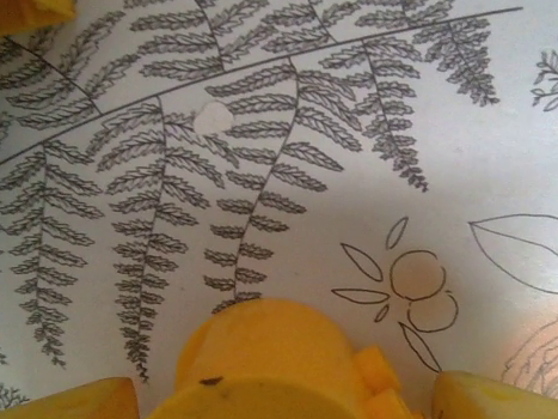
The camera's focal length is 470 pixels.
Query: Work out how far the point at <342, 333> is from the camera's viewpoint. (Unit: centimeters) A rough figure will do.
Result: 9 cm
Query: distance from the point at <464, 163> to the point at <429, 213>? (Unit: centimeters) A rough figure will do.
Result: 1 cm
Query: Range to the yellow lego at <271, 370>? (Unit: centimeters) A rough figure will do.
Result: 7 cm
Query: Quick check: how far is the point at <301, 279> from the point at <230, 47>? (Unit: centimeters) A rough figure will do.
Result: 5 cm
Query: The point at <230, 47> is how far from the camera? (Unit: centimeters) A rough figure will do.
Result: 8 cm
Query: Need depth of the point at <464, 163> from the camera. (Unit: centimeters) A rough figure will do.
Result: 9 cm
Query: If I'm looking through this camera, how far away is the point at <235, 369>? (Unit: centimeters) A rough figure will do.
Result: 7 cm
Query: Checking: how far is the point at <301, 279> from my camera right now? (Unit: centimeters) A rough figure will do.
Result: 9 cm
